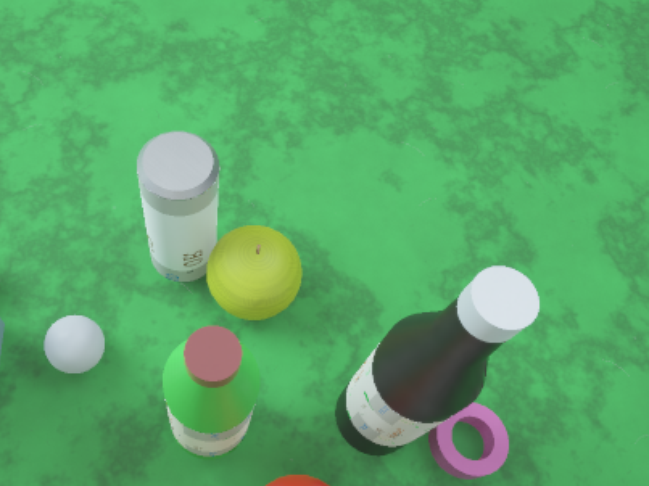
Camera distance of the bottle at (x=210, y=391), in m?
0.332 m
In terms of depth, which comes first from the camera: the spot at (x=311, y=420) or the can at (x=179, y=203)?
the can at (x=179, y=203)
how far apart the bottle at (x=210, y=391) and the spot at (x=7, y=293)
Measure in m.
0.242 m
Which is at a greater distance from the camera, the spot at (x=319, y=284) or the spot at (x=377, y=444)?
the spot at (x=319, y=284)
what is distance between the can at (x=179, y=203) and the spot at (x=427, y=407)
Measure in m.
0.193 m
